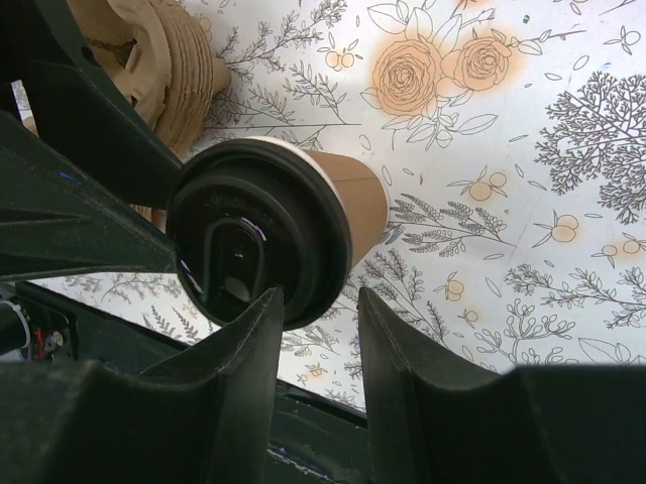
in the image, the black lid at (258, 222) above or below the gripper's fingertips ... above
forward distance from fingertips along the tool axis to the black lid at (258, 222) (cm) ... 2.3
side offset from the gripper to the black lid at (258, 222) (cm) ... left 2.3
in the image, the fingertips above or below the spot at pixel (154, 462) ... above
